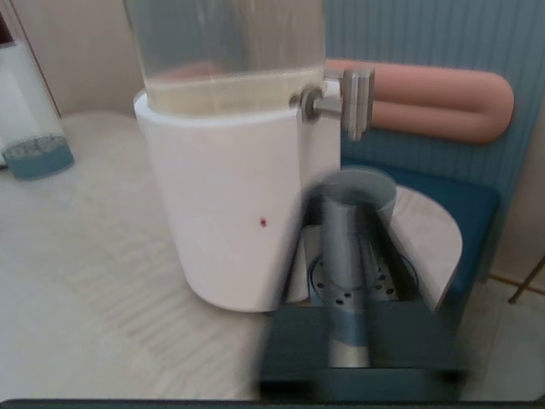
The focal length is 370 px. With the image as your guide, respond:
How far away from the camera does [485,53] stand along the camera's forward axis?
1.019 meters

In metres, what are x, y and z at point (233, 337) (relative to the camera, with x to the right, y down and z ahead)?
(-0.044, 0.152, 0.428)

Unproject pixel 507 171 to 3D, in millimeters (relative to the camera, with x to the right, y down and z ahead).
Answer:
(781, -109, 1157)

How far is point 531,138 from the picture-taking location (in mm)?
1087

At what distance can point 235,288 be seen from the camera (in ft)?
1.376

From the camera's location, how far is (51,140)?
0.892 metres

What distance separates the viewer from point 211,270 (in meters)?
0.414

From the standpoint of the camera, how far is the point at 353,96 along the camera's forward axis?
12.25 inches

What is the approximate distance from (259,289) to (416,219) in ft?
1.026

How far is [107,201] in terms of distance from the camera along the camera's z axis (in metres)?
0.751

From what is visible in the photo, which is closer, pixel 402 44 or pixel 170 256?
pixel 170 256

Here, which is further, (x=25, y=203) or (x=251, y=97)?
(x=25, y=203)

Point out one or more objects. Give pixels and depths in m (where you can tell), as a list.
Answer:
- tap (351, 105): 0.316 m
- cup (386, 199)

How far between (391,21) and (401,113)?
27.9 cm

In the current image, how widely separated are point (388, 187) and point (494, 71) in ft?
3.023

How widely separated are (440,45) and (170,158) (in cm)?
102.9

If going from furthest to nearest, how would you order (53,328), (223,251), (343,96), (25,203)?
(25,203) > (53,328) > (223,251) > (343,96)

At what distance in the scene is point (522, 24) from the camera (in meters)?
0.943
